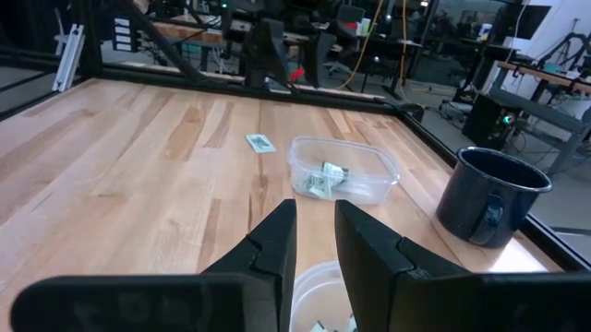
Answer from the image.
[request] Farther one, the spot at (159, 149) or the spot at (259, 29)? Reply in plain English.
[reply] Comparing the spot at (259, 29) and the spot at (159, 149), the more distant object is the spot at (159, 149).
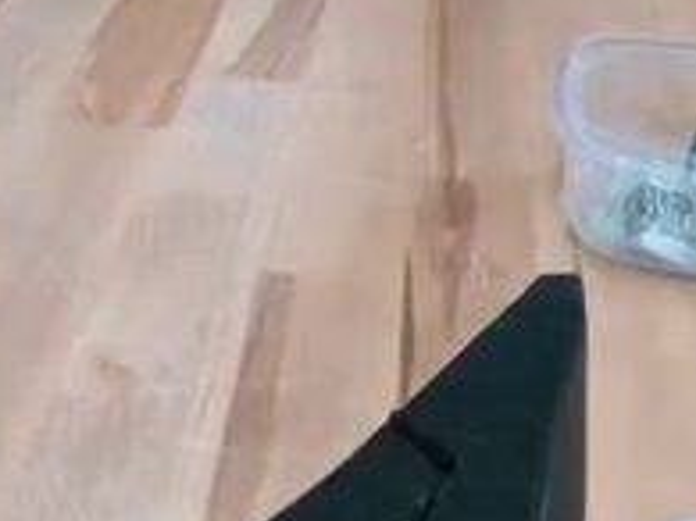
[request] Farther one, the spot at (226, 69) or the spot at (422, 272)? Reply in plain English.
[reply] Comparing the spot at (422, 272) and the spot at (226, 69), the more distant object is the spot at (226, 69).
